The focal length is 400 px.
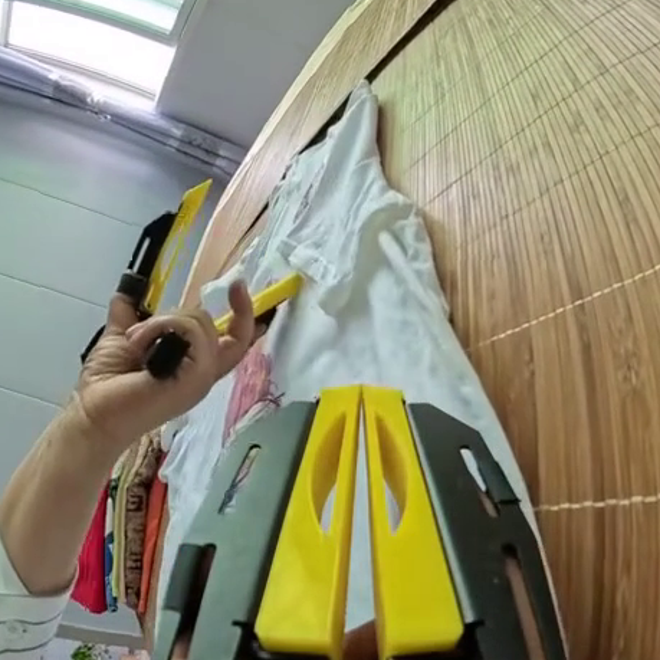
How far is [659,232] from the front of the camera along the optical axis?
10.2 cm

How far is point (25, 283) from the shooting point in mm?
1770

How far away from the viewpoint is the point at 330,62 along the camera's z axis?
2.728ft

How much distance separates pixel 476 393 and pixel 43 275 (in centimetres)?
234.0

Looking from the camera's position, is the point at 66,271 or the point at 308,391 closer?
the point at 308,391

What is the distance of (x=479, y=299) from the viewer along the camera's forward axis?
0.168 m

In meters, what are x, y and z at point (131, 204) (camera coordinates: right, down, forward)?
(-1.190, -0.786, 2.244)

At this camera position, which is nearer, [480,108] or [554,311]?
[554,311]

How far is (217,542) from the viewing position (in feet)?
0.224

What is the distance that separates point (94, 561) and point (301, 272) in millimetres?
640

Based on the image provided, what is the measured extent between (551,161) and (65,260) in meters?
2.364

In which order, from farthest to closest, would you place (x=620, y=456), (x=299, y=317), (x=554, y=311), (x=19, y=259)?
(x=19, y=259)
(x=299, y=317)
(x=554, y=311)
(x=620, y=456)

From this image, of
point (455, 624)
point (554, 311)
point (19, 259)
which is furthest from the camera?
point (19, 259)

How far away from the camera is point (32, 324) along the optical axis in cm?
172.9

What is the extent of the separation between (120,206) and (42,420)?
1.290m

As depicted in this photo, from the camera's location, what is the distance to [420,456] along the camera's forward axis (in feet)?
0.290

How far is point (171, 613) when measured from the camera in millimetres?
56

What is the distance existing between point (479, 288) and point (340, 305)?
0.116 meters

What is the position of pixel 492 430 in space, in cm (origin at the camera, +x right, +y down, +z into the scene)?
(5.6, 3.3, 12.7)

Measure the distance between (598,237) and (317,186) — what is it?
12.63 inches

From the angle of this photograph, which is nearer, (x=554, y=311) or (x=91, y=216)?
(x=554, y=311)

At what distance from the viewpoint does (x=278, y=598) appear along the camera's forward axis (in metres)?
0.057

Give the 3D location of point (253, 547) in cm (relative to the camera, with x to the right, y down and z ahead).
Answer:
(-1.5, 4.0, 6.7)
